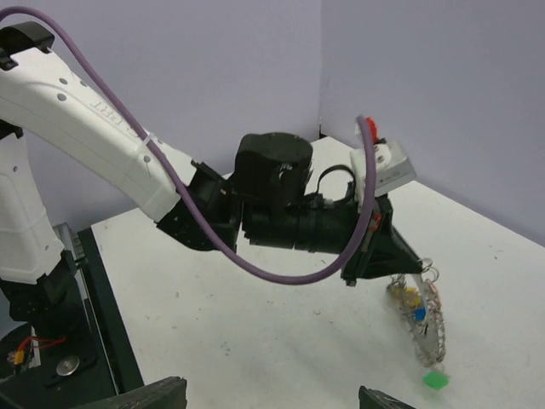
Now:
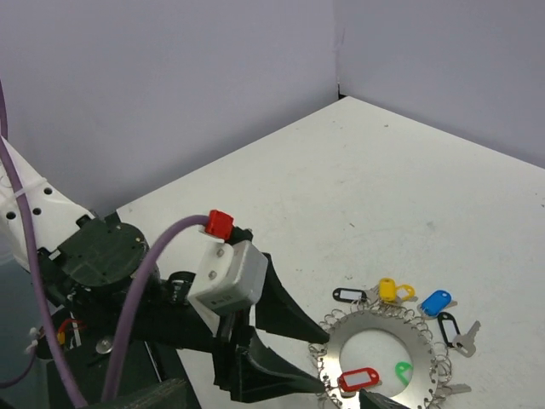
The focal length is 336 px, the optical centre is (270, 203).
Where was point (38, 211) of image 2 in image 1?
moved
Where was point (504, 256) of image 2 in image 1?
[460, 302]
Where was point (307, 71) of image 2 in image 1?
[293, 109]
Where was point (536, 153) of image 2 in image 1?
[493, 209]
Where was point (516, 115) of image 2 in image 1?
[477, 172]
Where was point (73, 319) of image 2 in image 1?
[34, 337]
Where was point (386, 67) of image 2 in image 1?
[365, 114]
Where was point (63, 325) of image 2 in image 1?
[24, 342]
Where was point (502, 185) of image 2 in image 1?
[462, 235]
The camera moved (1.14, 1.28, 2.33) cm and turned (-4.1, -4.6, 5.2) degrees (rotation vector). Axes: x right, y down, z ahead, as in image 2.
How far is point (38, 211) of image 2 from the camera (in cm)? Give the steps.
Match in image 1: it moved, so can't triangulate
Depth ~ 27.7 cm
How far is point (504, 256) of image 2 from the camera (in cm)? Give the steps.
Match in image 1: (460, 302)
Lens distortion: small
Corrected for the turn = (460, 302) rotated by (4.1, 4.6, -5.2) degrees = (501, 261)
Disparity in y = 261 - 256 = 5 px, too small to triangulate
Depth ~ 45.0 cm
